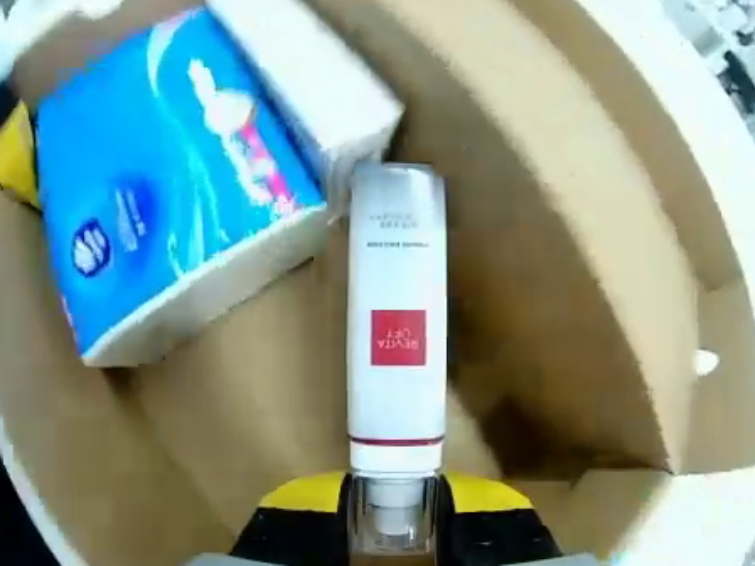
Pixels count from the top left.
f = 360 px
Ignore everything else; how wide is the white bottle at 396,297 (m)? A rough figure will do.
0.03 m
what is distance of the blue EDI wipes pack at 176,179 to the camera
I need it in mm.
90 mm
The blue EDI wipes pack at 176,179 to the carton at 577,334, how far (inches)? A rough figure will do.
5 in
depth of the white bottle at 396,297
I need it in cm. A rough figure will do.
10 cm
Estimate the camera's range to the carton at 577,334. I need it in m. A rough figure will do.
0.09 m
